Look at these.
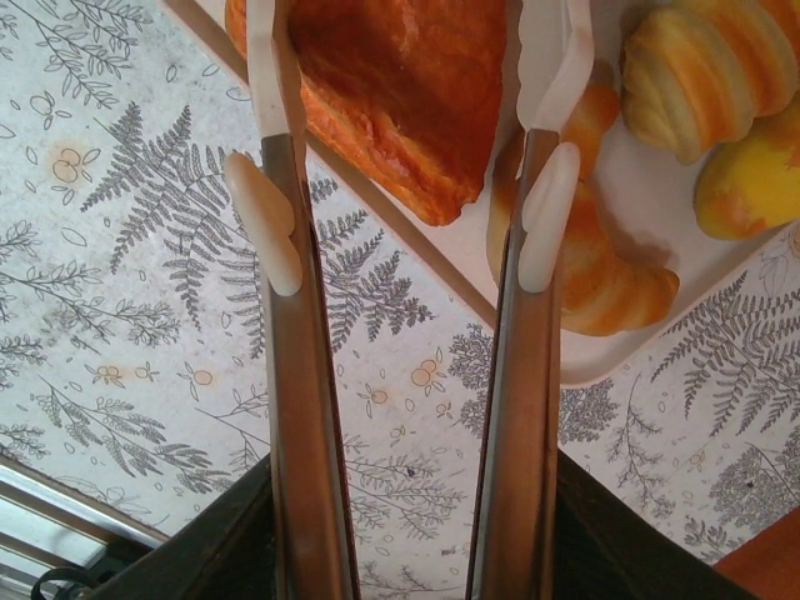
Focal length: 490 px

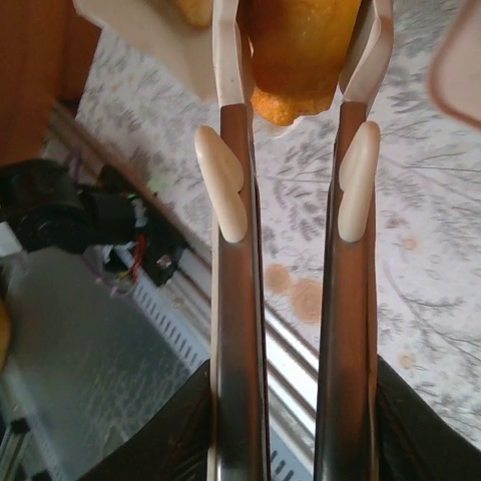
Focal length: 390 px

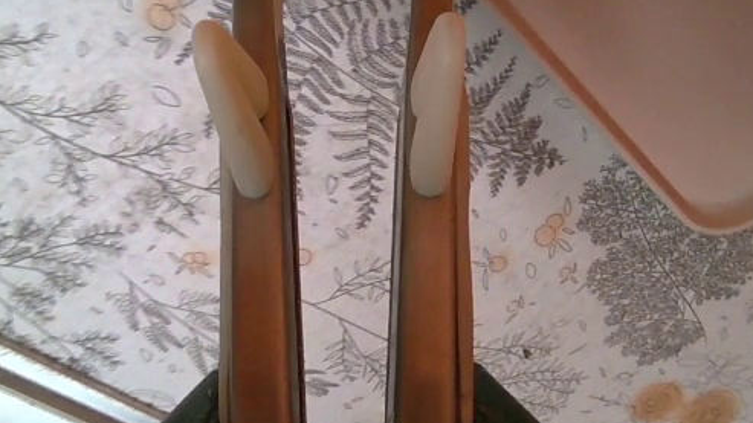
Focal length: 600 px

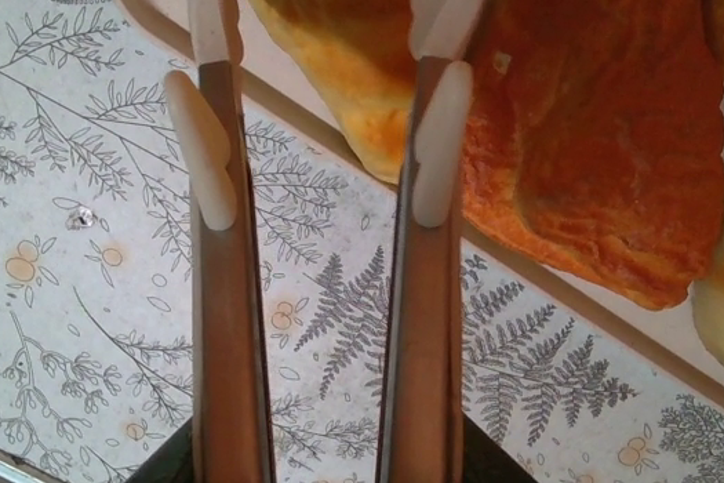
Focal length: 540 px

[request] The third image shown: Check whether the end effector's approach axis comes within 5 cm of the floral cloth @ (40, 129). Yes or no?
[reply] no
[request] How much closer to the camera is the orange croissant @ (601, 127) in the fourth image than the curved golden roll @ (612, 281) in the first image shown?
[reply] 4 cm
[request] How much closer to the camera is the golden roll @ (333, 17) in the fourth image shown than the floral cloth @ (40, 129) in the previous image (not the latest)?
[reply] 7 cm
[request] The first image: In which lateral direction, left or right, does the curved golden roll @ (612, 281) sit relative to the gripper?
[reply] right
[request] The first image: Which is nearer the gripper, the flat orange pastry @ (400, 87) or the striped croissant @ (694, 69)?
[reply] the flat orange pastry
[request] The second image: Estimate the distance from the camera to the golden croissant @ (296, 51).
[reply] 12 cm
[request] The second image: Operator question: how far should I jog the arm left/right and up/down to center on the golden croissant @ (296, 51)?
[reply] 0 cm to the right, 7 cm up
